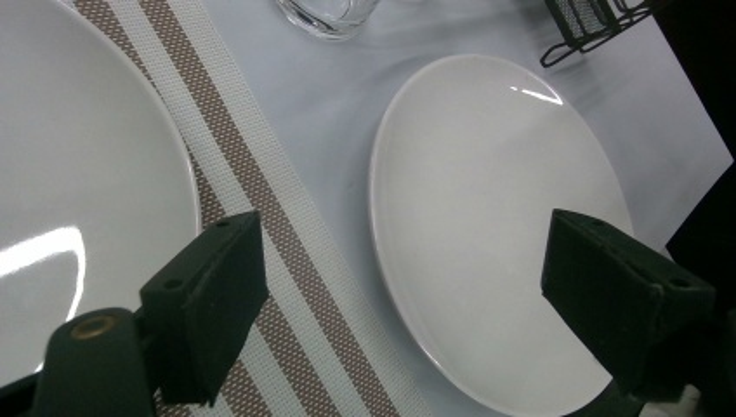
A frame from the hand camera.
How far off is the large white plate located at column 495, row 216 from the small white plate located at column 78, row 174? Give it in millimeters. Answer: 203 millimeters
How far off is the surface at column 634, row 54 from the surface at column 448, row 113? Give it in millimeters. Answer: 301 millimeters
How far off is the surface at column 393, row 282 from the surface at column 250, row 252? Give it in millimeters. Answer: 87 millimeters
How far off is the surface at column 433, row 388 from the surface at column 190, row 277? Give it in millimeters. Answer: 156 millimeters
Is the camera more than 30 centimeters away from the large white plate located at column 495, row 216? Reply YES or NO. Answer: NO
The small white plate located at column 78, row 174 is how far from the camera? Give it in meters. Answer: 0.136 meters
